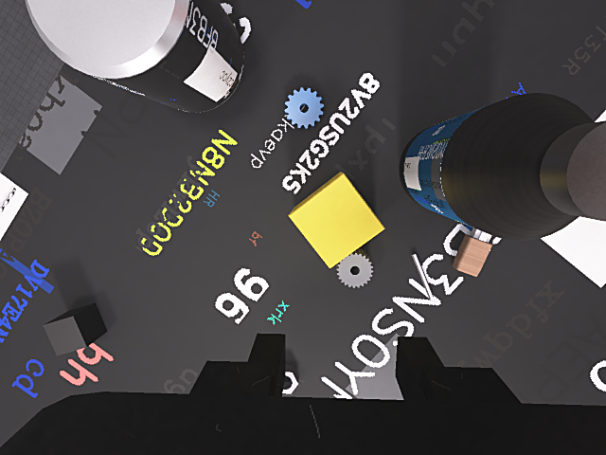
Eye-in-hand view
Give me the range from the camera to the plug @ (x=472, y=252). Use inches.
approximately 10.0 inches
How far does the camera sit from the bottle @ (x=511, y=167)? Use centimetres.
approximately 12.8 centimetres
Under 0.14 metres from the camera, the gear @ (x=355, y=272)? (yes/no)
no
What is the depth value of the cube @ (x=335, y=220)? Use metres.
approximately 0.224 metres
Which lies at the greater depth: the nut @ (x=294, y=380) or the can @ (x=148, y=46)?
the nut
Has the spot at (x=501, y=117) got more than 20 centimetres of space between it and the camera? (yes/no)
no
